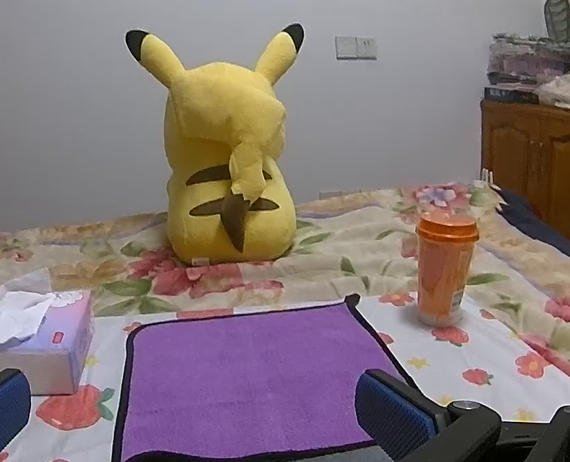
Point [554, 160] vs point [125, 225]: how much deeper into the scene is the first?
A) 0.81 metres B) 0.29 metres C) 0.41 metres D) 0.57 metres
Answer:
D
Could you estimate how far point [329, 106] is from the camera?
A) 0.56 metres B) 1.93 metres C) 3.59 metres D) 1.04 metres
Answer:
B
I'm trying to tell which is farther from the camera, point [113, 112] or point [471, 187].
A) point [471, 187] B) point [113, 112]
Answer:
B
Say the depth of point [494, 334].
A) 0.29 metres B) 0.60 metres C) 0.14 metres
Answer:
B
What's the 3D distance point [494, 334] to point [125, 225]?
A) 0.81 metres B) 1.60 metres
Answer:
A
